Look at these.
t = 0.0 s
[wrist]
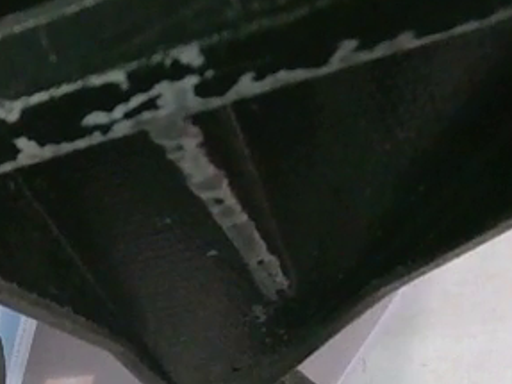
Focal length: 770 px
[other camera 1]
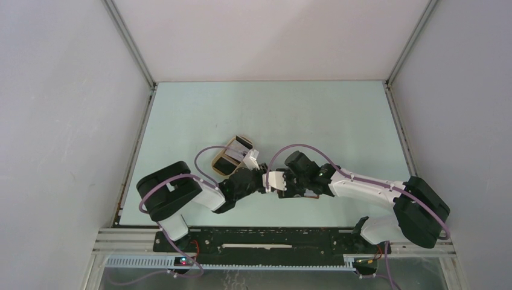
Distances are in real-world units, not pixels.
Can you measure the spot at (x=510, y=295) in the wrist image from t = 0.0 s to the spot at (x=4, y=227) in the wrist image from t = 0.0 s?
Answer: 20.1 centimeters
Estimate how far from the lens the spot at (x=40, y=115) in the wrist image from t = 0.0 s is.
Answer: Depth: 5.0 centimeters.
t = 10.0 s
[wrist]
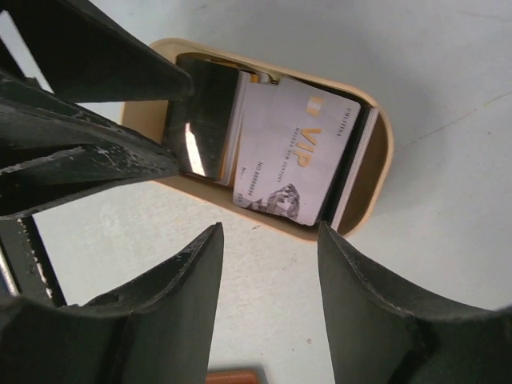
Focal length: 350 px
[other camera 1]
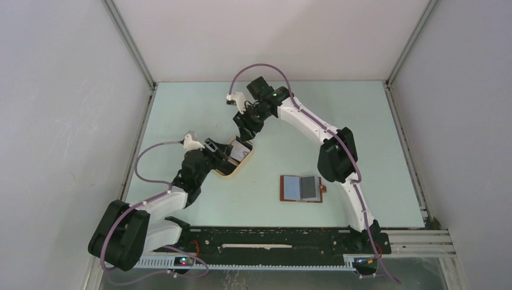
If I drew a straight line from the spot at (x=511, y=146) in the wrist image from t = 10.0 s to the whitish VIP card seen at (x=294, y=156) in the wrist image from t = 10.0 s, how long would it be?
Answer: It's about 13.9 centimeters.
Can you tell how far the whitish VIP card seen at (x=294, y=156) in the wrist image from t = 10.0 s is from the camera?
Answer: Approximately 22.6 centimeters.
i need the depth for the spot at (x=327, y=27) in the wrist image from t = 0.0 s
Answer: I'd say 4.7 centimeters.
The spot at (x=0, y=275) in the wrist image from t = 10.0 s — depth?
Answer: 39.3 centimeters from the camera.
